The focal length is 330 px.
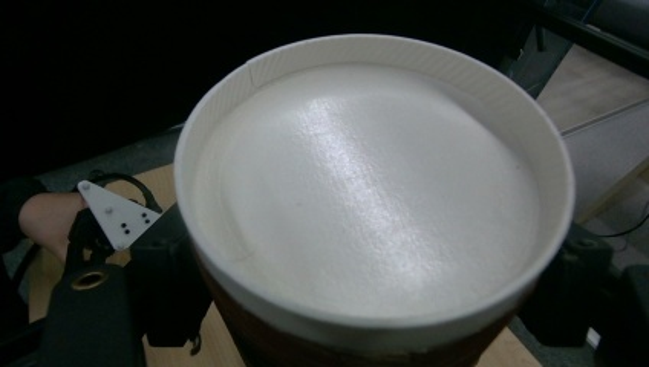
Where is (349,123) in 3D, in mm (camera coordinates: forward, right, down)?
(99, 8, -18)

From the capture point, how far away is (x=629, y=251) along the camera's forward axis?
131.3 centimetres

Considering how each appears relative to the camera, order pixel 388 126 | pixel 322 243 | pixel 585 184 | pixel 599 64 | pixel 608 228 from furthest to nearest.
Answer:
pixel 599 64
pixel 585 184
pixel 608 228
pixel 388 126
pixel 322 243

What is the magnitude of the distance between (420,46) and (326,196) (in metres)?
0.063

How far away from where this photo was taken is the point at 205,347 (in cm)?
44.8

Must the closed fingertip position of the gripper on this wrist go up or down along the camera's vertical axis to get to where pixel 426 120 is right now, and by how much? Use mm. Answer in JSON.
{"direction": "up", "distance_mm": 25}

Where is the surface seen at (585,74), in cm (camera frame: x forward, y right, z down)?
(204.6, 162.5, -67.7)

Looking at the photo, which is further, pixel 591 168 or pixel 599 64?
pixel 599 64

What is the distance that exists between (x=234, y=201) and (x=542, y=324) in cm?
7.6

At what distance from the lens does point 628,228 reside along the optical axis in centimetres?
137.0

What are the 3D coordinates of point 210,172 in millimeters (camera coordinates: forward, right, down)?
(84, -28, -3)

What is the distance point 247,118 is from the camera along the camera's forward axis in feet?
0.314

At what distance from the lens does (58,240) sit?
14.07 inches

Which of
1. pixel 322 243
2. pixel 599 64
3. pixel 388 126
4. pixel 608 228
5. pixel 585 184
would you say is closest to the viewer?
pixel 322 243

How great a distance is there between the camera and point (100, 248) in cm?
33.3

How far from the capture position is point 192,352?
1.449 feet

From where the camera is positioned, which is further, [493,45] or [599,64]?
[599,64]

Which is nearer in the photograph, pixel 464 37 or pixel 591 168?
pixel 464 37

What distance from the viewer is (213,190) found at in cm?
8.2

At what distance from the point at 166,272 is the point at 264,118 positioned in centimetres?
4.9

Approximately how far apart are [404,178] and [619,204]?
186.7cm

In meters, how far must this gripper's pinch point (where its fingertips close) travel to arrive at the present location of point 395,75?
0.046

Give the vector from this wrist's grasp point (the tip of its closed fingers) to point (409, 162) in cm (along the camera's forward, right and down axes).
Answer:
(-2.2, 1.5, -1.2)

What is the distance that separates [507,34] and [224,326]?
4.053 feet

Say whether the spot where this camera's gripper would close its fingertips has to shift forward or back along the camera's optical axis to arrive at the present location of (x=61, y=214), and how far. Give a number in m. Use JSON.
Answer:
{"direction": "forward", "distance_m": 0.248}

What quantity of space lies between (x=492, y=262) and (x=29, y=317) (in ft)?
2.023

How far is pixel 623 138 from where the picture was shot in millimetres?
1681
